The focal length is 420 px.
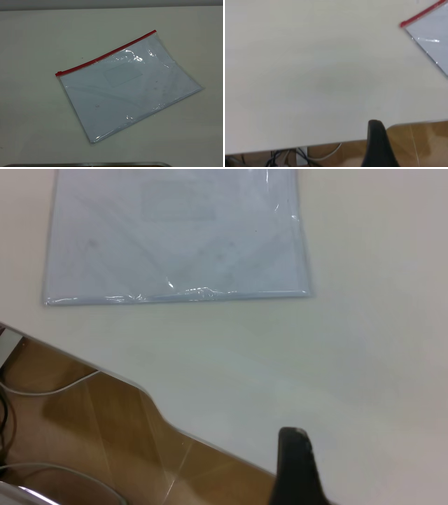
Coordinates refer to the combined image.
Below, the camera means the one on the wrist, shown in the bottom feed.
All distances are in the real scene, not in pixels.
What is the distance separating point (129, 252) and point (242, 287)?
14.7 centimetres

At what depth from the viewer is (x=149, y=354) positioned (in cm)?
47.7

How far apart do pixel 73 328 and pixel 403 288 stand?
39.1 centimetres

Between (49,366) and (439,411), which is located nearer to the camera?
(439,411)

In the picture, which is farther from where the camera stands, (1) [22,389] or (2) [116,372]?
(1) [22,389]

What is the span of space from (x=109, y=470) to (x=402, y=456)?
999mm

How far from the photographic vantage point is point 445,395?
1.526 feet

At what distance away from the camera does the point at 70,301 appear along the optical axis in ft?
1.649

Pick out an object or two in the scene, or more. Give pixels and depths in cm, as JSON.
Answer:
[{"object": "bag", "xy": [175, 232], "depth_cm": 53.8}]

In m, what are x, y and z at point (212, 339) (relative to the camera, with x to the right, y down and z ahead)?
(-0.009, -0.001, 0.485)

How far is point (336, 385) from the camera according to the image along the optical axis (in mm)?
467

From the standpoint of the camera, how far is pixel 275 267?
52.2cm

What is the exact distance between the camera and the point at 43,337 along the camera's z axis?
1.591 ft

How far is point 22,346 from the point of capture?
4.582ft

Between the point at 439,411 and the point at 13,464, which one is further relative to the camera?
the point at 13,464

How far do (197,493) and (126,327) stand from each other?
2.868 feet

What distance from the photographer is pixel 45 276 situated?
0.515 m

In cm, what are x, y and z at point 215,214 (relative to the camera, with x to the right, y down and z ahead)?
(-0.5, -16.2, 54.8)
